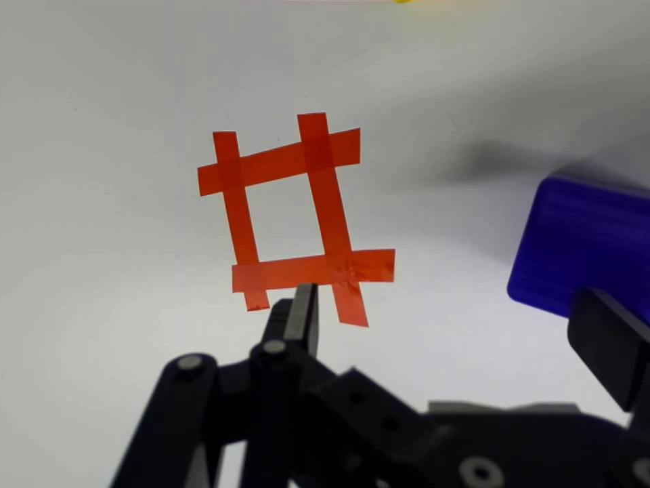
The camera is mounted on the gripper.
Q1. Depth estimate for the surface at (375, 255), please. Round it.
A1. Approximately 26 centimeters.

Q2. In this picture, how far from the camera is the blue cube @ (596, 244)? Round it.
A2. I'd estimate 16 centimeters.

Q3. What depth does the camera see the red tape square @ (331, 209) at? Round it.
A3. I'd estimate 27 centimeters.

Q4. Check: the surface at (329, 98) nearer than 11 centimeters to camera? Write 1 for yes and 0 for no.
A4. 0

